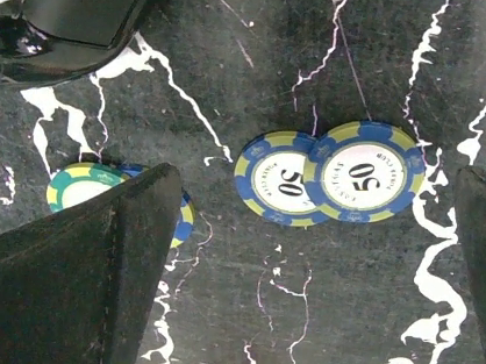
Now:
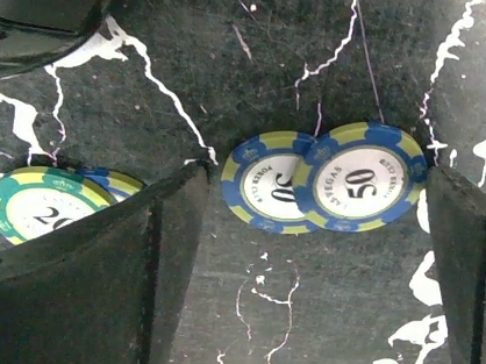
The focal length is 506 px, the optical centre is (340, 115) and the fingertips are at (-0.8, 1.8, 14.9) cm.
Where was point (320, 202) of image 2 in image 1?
[330, 195]
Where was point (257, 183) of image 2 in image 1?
[265, 178]
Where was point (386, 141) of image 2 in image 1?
[379, 137]
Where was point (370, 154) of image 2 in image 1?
[367, 149]
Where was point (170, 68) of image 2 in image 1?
[188, 77]
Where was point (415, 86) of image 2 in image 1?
[396, 89]
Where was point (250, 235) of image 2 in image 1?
[265, 228]
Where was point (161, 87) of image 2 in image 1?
[181, 94]
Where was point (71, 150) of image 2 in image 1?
[112, 149]
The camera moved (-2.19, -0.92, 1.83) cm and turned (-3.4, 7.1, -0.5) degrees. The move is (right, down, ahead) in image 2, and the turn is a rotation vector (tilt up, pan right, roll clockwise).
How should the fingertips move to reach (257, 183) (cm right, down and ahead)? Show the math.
In image 1: (265, 178)
Lens distortion: small
With the camera's turn undone = (265, 178) rotated by (3.4, -7.1, 0.5) degrees = (200, 148)
Parallax in x = 200 - 257 = -57 px
Pixels from centre = 200 - 340 = -140 px
Depth = (focal length * move right - pixels from centre * move ahead) / parallax = (506 * (-2.19) - (-140) * 1.83) / (-57) = (-1108.14 - (-256.2)) / (-57) = -851.94 / (-57) = 14.9 cm
Right of the camera = (x - centre x) * depth / focal length = (257 - 340) * 14.9 / 506 = -2.4 cm
Down from the camera = (y - centre y) * depth / focal length = (183 - 115) * 14.9 / 506 = 2.0 cm
From the fingertips = (right, down, depth) - fingertips = (-2.4, 2.0, 14.9) - (-0.8, 1.8, 14.9) = (-1.6, 0.2, 0.0) cm
If I closed now, would that point be between the fingertips? yes
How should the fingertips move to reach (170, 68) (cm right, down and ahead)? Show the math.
In image 1: (188, 77)
Lens distortion: small
With the camera's turn undone = (188, 77) rotated by (3.4, -7.1, 0.5) degrees = (116, 42)
Parallax in x = 116 - 170 = -54 px
Pixels from centre = 116 - 340 = -224 px
Depth = (focal length * move right - pixels from centre * move ahead) / parallax = (506 * (-2.19) - (-224) * 1.83) / (-54) = (-1108.14 - (-409.92)) / (-54) = -698.22 / (-54) = 12.9 cm
Right of the camera = (x - centre x) * depth / focal length = (170 - 340) * 12.9 / 506 = -4.3 cm
Down from the camera = (y - centre y) * depth / focal length = (68 - 115) * 12.9 / 506 = -1.2 cm
From the fingertips = (right, down, depth) - fingertips = (-4.3, -1.2, 12.9) - (-0.8, 1.8, 14.9) = (-3.5, -3.0, -2.0) cm
If I closed now, would that point be between the fingertips? no
